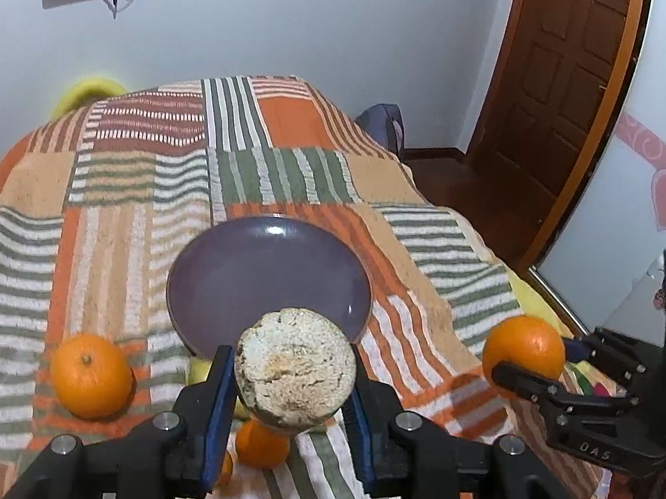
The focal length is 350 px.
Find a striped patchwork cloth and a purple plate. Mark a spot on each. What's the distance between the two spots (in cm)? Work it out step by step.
Striped patchwork cloth: at (93, 205), depth ≈ 38.4 cm
Purple plate: at (245, 269), depth ≈ 34.8 cm
Difference in the image plane ≈ 21.6 cm
Depth difference = 38.4 - 34.8 = 3.6 cm
Total distance = √(difference in the image plane² + depth difference²) = √(21.6² + 3.6²) = 21.9 cm
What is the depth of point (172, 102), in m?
0.544
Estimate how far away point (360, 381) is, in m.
0.097
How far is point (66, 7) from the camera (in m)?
0.738
